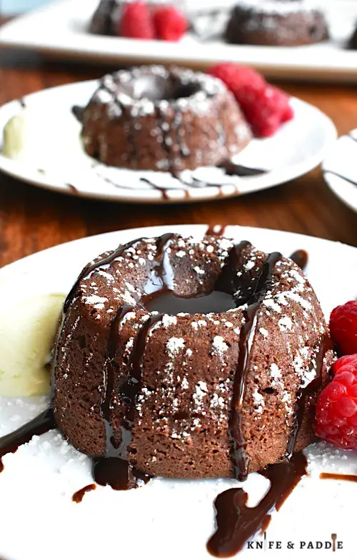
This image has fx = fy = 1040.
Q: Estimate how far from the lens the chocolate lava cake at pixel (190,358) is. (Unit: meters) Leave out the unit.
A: 0.370
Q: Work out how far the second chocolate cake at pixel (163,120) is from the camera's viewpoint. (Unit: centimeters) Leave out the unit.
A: 59.6
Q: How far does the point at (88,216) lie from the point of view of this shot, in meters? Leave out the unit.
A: 0.557
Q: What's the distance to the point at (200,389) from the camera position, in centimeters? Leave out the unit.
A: 36.9
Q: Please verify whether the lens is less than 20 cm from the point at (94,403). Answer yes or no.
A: No
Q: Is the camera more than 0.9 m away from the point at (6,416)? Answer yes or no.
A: No
